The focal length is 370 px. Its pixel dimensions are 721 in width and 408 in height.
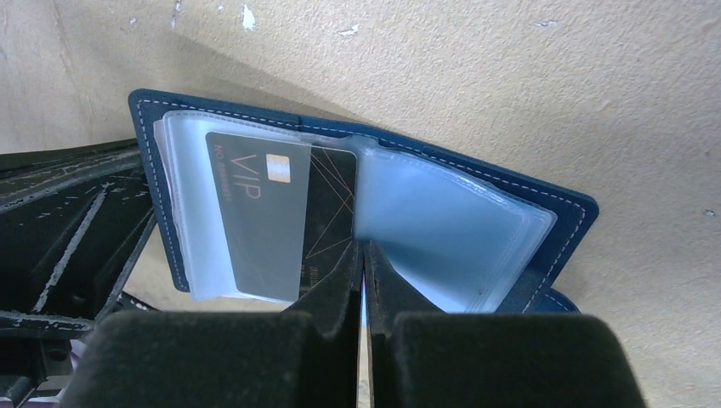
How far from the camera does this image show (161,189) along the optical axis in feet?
0.473

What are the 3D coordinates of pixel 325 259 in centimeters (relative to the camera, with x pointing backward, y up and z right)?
(-15.3, -2.0, -1.8)

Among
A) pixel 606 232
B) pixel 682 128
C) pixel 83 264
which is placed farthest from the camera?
pixel 83 264

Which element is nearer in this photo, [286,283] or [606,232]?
[606,232]

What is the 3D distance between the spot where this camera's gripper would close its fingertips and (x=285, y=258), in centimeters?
3.5

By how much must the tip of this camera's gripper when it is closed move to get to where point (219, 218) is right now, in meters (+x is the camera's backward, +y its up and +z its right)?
(-0.001, 0.012, -0.059)

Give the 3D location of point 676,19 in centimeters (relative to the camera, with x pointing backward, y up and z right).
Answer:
(-8.4, 4.4, 7.1)

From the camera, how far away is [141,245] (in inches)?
6.34

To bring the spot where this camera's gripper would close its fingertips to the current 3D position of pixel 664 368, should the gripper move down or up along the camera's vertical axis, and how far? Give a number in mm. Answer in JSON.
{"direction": "down", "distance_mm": 45}

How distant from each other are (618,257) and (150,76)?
0.189 meters

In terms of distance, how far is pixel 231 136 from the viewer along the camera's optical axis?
0.127m

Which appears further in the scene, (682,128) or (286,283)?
(286,283)

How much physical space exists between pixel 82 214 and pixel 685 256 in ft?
0.682

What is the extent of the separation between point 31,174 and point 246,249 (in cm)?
7.8

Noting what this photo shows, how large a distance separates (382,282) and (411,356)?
6.6cm

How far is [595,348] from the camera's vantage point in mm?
32

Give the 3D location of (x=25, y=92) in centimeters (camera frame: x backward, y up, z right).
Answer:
(-18.8, 6.1, -17.6)

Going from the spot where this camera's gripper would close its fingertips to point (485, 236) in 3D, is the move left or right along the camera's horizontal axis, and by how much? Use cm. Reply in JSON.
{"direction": "right", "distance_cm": 4.2}

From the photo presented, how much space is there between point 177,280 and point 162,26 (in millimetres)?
110

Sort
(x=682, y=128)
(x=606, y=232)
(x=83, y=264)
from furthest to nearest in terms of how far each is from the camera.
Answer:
(x=83, y=264) > (x=606, y=232) > (x=682, y=128)

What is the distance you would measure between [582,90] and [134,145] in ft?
0.540

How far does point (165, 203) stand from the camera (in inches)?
5.81

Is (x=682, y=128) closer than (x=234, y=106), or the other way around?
(x=682, y=128)

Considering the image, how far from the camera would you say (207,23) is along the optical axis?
12.8cm

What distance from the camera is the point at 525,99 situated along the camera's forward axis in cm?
10.5

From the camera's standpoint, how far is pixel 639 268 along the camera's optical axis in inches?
4.74

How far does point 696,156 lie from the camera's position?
9.7 centimetres
